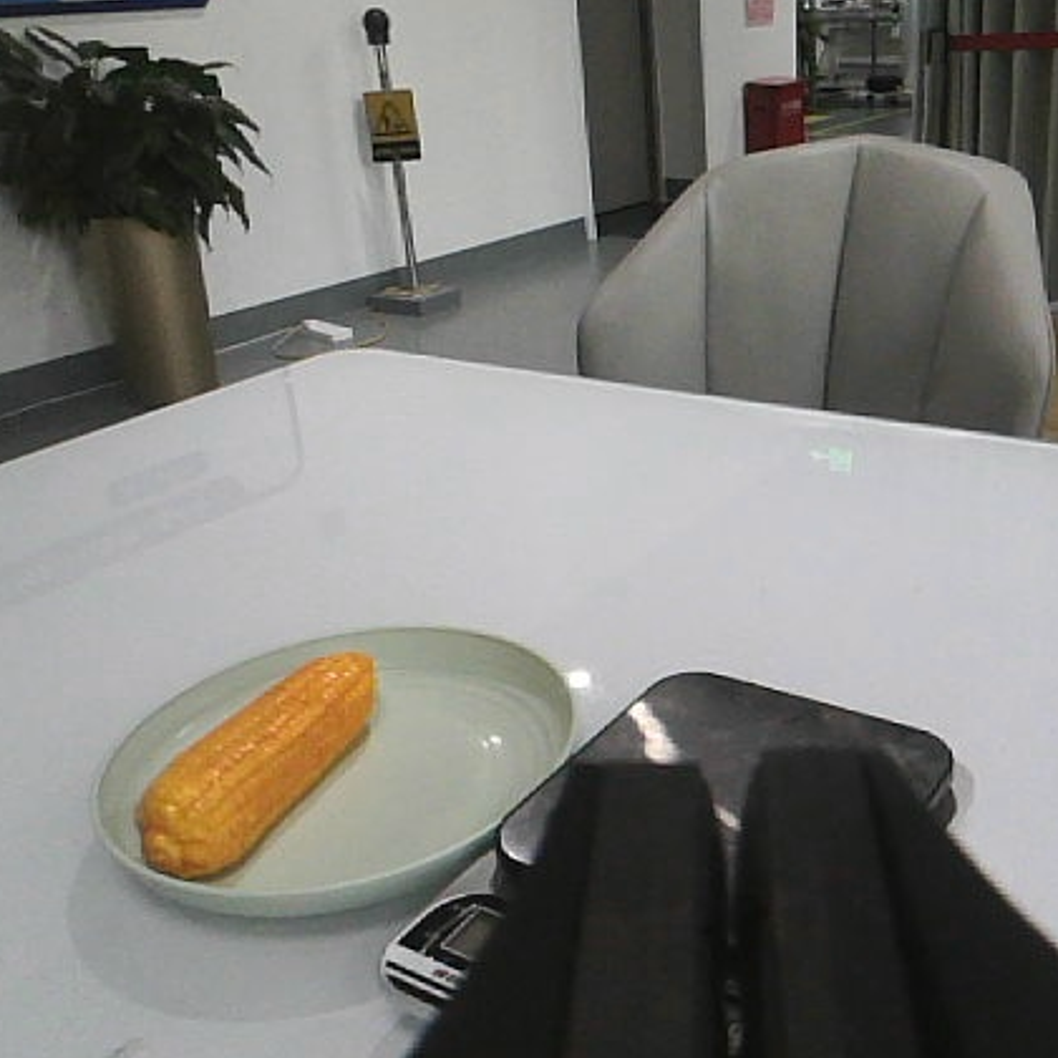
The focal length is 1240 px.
> To centre the corn in the frame, would a right or left pan of the camera help?
left
> Which edge of the photo, right or left, is the corn farther from?
right
